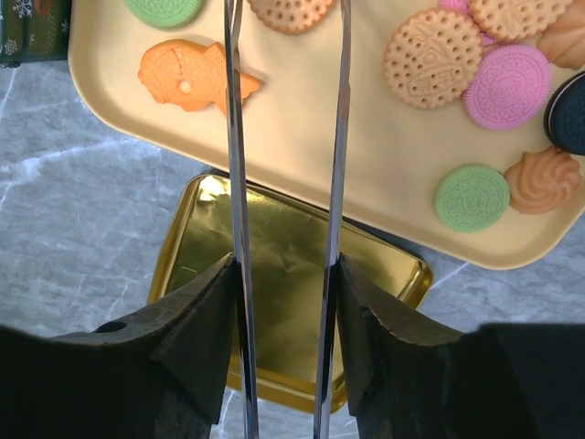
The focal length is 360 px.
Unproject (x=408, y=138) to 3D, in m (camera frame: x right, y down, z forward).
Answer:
(0.064, -0.047, 0.211)

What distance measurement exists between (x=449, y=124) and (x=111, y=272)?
0.840ft

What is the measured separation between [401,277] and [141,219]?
0.188 metres

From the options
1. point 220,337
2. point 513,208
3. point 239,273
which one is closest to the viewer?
point 220,337

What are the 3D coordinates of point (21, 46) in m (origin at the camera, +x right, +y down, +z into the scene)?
(-0.126, -0.078, 0.161)

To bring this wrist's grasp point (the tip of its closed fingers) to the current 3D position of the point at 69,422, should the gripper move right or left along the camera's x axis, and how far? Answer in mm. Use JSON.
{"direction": "left", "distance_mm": 24}

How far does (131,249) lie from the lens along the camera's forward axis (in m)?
0.261

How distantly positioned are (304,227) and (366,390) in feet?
0.574

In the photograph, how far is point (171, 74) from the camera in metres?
0.188

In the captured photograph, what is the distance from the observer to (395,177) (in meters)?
0.223

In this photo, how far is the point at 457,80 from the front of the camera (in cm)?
18.2

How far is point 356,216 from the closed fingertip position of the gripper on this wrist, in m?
0.090

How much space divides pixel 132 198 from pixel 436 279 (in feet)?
0.721

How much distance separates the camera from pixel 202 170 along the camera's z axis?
0.758 feet

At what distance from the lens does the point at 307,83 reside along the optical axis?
201mm

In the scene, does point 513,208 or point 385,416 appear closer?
point 385,416

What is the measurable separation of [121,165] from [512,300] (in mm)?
291

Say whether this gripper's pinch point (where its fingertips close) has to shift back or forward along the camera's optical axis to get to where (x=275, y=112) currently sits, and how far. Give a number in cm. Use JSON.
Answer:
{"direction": "forward", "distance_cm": 6.0}

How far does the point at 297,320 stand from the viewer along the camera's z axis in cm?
28.0

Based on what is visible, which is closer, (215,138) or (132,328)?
(132,328)

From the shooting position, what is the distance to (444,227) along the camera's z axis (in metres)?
0.235

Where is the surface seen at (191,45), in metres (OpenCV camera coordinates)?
(-0.056, -0.089, 0.184)

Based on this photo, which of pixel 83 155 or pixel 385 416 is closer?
pixel 385 416

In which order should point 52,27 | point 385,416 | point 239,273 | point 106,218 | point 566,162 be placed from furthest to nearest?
point 106,218
point 566,162
point 52,27
point 239,273
point 385,416

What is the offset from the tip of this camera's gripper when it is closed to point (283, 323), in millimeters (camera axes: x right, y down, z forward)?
(-7, 64, 132)

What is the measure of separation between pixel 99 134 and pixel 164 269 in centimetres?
10.0

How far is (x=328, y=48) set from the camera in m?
0.193
